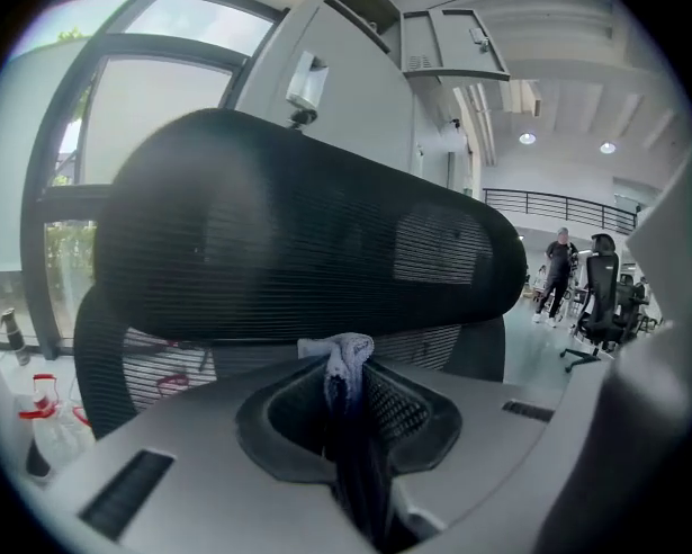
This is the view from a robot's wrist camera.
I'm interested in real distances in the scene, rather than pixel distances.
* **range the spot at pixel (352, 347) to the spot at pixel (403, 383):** 3.7 cm
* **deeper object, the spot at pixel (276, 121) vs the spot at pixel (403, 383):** The spot at pixel (276, 121)
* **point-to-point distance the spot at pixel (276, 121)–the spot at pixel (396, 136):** 25.7 cm
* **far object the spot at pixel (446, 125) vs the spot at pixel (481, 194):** The spot at pixel (481, 194)
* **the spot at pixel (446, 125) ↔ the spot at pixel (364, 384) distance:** 83.8 cm
